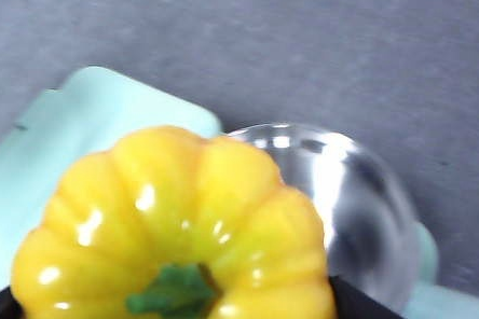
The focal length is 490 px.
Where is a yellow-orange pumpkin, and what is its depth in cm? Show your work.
Pixel: (172, 279)
Edges: (12, 283), (328, 283)
Apparent span = 328 - 12 = 316 px
True span ≈ 6.8 cm
Distance from the camera = focal length · true span / apparent span = 490 · 6.8 / 316 = 10.5 cm
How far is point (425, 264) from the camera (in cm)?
34.5
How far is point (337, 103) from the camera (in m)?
0.490
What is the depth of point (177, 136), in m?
0.111
